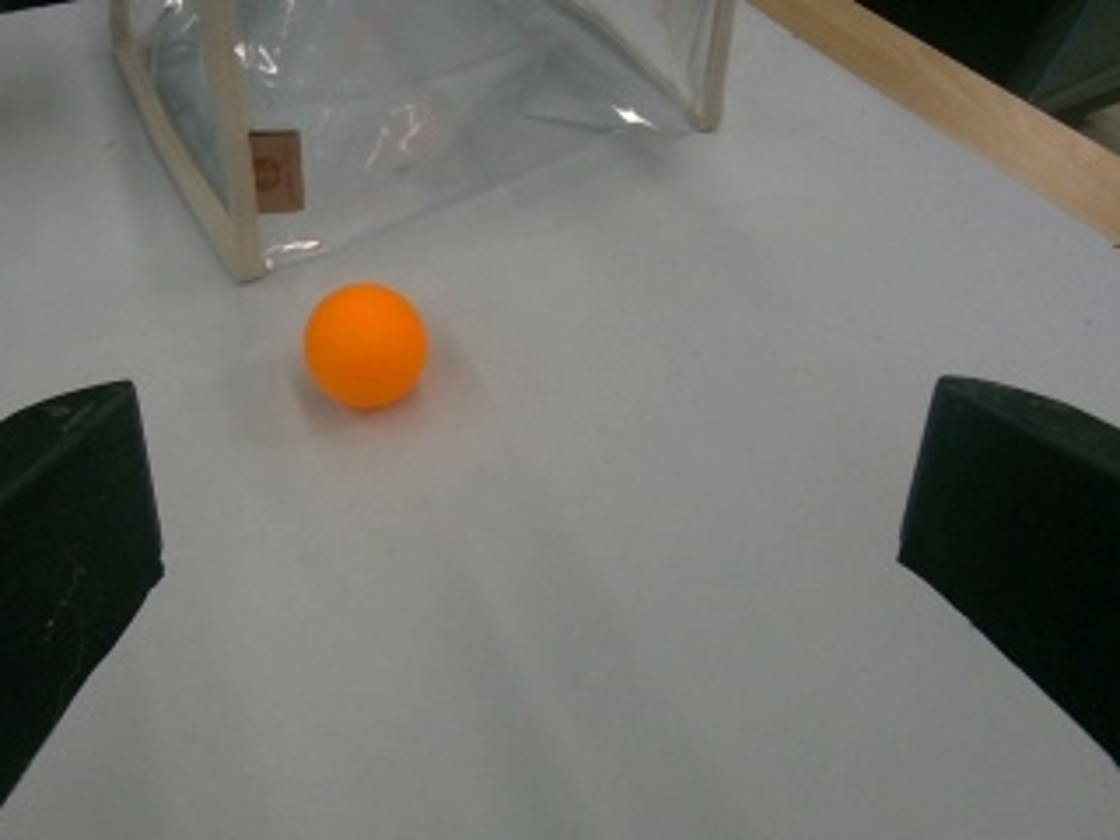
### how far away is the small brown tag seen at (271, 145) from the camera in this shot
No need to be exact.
265 millimeters

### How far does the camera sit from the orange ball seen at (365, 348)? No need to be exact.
237 millimeters

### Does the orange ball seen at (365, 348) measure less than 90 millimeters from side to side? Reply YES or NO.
YES

